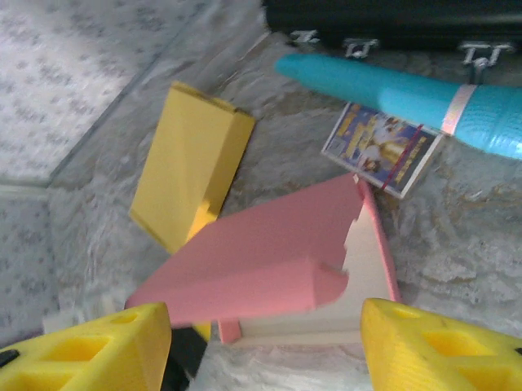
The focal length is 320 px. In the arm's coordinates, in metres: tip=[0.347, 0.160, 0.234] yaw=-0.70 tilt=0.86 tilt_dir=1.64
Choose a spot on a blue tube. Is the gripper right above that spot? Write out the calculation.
Blue tube: pixel (490, 124)
Where the gripper would land: (431, 263)
Error right in the picture ~ 0.052 m
Error up in the picture ~ 0.095 m
Picture right, in the arm's axes = (cos(yaw), sin(yaw)) = (cos(-0.70), sin(-0.70)) = (0.765, -0.644)
Picture up, in the arm's axes = (-sin(yaw), cos(yaw)) = (0.644, 0.765)
Move = error right * picture right + error up * picture up = 0.052 * (0.765, -0.644) + 0.095 * (0.644, 0.765) = (0.101, 0.039) m
Target = tip + move = (0.347, 0.160) + (0.101, 0.039) = (0.448, 0.199) m
Distance to move = sqrt(0.101**2 + 0.039**2) = 0.108 m
Lined up (within 0.02 m)? 0.108 >= 0.02, so no
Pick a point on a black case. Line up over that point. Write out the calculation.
Black case: pixel (404, 24)
Where the gripper would land: (431, 263)
Error right in the picture ~ 0.010 m (as if seen from straight overhead; perspective puts the point's pixel left of the landing spot)
Error up in the picture ~ 0.173 m
Picture right, in the arm's axes = (cos(yaw), sin(yaw)) = (cos(-0.70), sin(-0.70)) = (0.765, -0.644)
Picture up, in the arm's axes = (-sin(yaw), cos(yaw)) = (0.644, 0.765)
Move = error right * picture right + error up * picture up = 0.010 * (0.765, -0.644) + 0.173 * (0.644, 0.765) = (0.119, 0.126) m
Target = tip + move = (0.347, 0.160) + (0.119, 0.126) = (0.466, 0.286) m
Distance to move = sqrt(0.119**2 + 0.126**2) = 0.173 m
Lined up to begin with (within 0.02 m)? 0.173 >= 0.02, so no
